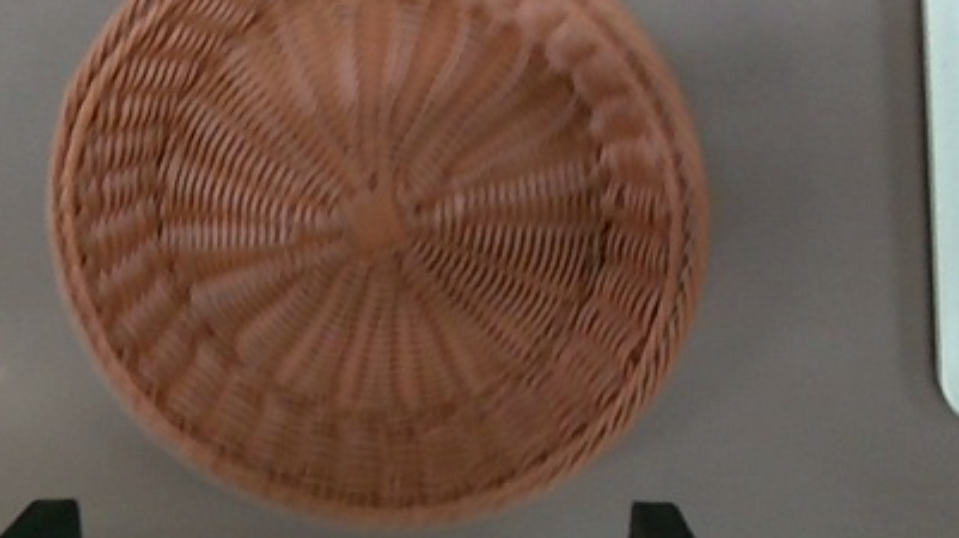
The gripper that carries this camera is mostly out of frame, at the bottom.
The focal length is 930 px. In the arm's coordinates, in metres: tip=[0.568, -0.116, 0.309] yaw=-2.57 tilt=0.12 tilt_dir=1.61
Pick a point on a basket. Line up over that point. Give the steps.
Basket: at (381, 192)
Going straight down, the gripper lands at: (441, 163)
Gap right in the image ≈ -0.029 m
Gap up in the image ≈ -0.014 m
Image right, in the arm's axes = (cos(yaw), sin(yaw)) = (cos(-2.57), sin(-2.57)) = (-0.841, -0.541)
Image up, in the arm's axes = (-sin(yaw), cos(yaw)) = (0.541, -0.841)
Move = gap right × image right + gap up × image up = -0.029 × (-0.841, -0.541) + (-0.014) × (0.541, -0.841) = (0.017, 0.027) m
New position = tip + move = (0.568, -0.116) + (0.017, 0.027) = (0.585, -0.089) m
Length of the move = √(0.017² + 0.027²) = 0.032 m
Already lined up (within 0.02 m)? 0.032 ≥ 0.02, so no
